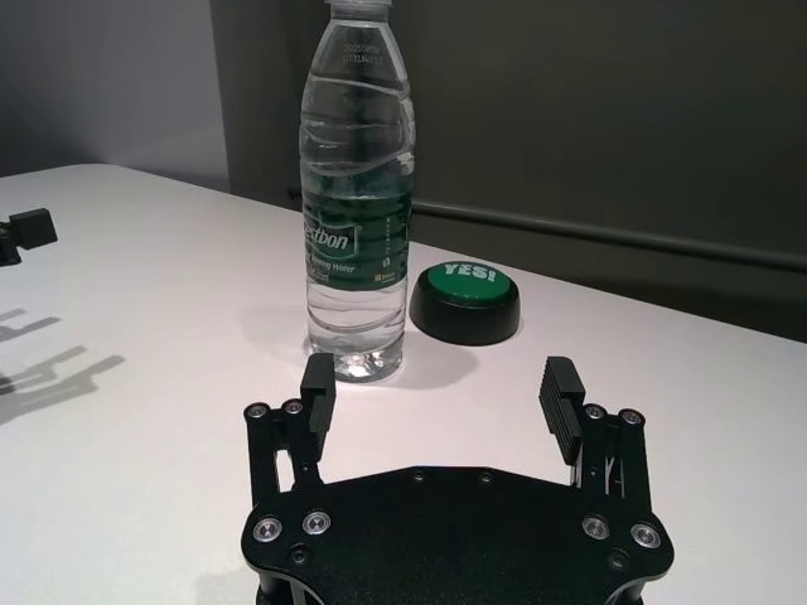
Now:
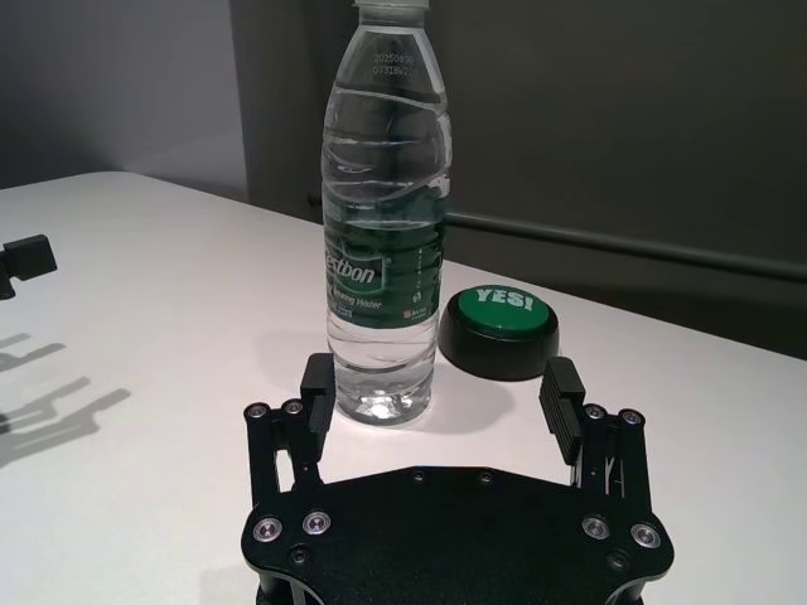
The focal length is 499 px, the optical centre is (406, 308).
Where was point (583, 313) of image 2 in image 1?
[545, 289]
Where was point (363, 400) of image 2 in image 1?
[341, 360]
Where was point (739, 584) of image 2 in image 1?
[662, 500]
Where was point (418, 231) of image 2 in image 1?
[385, 201]
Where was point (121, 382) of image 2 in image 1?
[115, 350]
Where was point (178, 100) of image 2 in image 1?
[161, 94]
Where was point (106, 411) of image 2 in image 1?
[102, 374]
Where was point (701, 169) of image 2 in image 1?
[662, 162]
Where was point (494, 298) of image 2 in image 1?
[460, 271]
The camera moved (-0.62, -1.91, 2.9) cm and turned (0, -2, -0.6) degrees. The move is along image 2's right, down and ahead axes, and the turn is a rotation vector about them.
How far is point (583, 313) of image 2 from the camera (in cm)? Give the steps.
Same point in image 1: (545, 289)
Lens distortion: small
Corrected for the turn = (545, 289) rotated by (0, 2, 0.6) degrees = (564, 290)
Parallax in y = 290 - 313 = -23 px
Pixels from centre = 290 - 308 = -18 px
Depth = (focal length * move down - pixels from centre * move ahead) / parallax = (499 * (-1.91) - (-18) * 2.9) / (-23) = (-953.09 - (-52.2)) / (-23) = -900.89 / (-23) = 39.2 cm
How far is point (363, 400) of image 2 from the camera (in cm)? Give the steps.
Same point in image 1: (341, 360)
Lens distortion: small
Corrected for the turn = (341, 360) rotated by (0, 2, 0.6) degrees = (358, 359)
Parallax in y = 359 - 400 = -41 px
Pixels from centre = 359 - 308 = 51 px
Depth = (focal length * move down - pixels from centre * move ahead) / parallax = (499 * (-1.91) - 51 * 2.9) / (-41) = (-953.09 - 147.9) / (-41) = -1100.99 / (-41) = 26.9 cm
